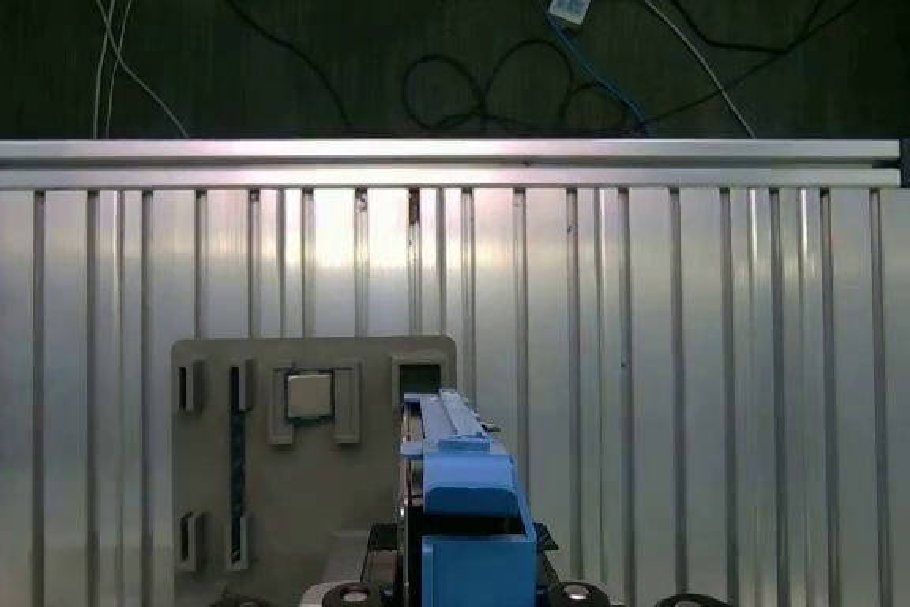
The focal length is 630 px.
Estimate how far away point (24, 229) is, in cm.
46.4
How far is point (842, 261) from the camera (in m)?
0.484
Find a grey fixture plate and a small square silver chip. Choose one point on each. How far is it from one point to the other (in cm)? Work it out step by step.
Grey fixture plate: at (229, 478), depth ≈ 45.3 cm
Small square silver chip: at (308, 392), depth ≈ 45.0 cm
Gap across the image ≈ 8.5 cm
Depth gap = 45.3 − 45.0 = 0.3 cm
Straight-line distance = √(gap across the image² + depth gap²) = √(8.5² + 0.3²) = 8.5 cm
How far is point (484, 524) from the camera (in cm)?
12.1
